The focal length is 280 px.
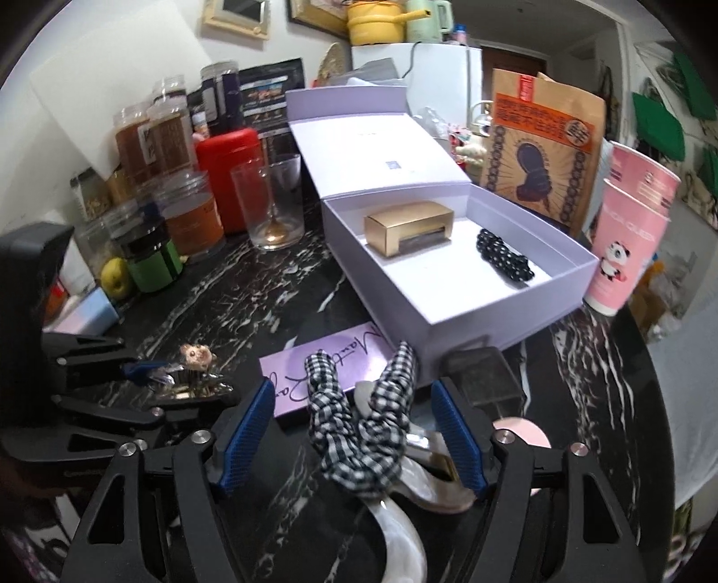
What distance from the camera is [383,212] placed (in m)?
0.298

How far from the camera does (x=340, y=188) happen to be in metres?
0.309

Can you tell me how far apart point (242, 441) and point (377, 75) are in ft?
2.469

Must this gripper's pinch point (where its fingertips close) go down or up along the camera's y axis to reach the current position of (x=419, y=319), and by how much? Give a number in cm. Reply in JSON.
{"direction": "up", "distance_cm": 2.9}

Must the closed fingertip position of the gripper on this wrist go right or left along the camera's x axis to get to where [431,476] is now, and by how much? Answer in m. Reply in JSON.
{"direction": "right", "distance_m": 0.034}

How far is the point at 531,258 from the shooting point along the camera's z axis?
11.13 inches

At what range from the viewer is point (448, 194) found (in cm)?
34.7

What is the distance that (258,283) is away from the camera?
0.283m

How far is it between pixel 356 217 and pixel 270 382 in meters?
0.259

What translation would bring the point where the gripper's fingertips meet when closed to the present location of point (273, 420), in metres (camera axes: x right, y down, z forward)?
(-0.054, 0.038, 0.036)

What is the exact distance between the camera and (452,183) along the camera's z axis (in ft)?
1.115

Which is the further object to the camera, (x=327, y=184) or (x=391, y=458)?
(x=327, y=184)

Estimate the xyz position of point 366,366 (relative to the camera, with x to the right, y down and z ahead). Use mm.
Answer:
(8, 39, 176)

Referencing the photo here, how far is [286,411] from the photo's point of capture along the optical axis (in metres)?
0.154

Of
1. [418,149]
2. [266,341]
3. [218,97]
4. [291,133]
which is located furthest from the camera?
[291,133]

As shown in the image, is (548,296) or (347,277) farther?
(347,277)

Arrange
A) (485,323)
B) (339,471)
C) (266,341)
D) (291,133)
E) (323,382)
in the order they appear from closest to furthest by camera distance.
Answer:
(339,471)
(323,382)
(485,323)
(266,341)
(291,133)

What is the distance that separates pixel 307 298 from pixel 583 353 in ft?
0.868

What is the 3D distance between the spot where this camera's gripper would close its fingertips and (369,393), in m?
0.017

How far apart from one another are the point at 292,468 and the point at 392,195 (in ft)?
1.011

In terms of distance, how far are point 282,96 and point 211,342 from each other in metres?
0.413

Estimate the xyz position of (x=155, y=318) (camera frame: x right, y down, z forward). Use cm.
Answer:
(-22.0, 1.4, 24.9)

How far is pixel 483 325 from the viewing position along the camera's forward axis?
0.533 ft

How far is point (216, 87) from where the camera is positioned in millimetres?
255

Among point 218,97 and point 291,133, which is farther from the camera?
point 291,133

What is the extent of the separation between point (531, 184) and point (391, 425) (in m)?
0.346

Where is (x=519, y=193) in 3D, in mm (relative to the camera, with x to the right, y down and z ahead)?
(221, -151, 298)
